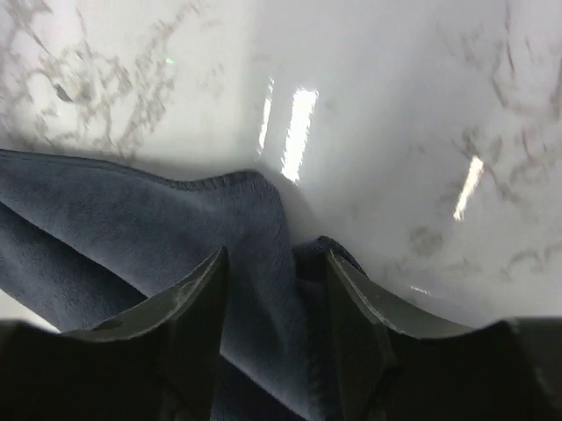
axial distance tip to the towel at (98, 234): 1 inch
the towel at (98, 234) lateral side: left
